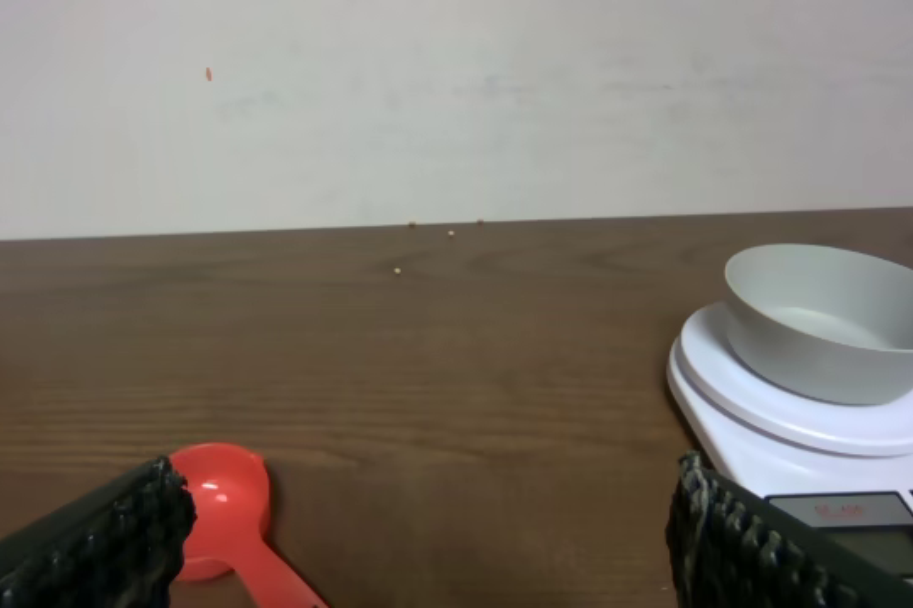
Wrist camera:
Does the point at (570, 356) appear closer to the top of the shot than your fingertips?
Yes.
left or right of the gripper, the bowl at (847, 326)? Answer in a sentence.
For alignment with the bowl at (847, 326), the direction of travel is right.
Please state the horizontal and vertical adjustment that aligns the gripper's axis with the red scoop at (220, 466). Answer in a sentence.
The alignment correction needed for the red scoop at (220, 466) in the tool frame is 11.1 cm left and 13.0 cm down.
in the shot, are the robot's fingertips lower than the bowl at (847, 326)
Yes.
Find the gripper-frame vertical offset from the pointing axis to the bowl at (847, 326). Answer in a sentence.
For the arm to point straight at the bowl at (847, 326), its up/down shift in gripper coordinates is 9.3 cm down.
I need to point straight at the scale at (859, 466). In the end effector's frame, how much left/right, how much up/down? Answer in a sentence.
Aligning the claw with the scale at (859, 466) in the gripper frame takes 21.6 cm right and 12.3 cm down.
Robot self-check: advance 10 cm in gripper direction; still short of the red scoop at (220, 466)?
yes
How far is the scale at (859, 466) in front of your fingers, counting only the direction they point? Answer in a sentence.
The approach-axis offset between the TCP and the scale at (859, 466) is 14.2 cm.
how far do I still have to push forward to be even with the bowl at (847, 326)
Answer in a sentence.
The remaining forward travel before the fingers are even with the bowl at (847, 326) is 23.6 cm.
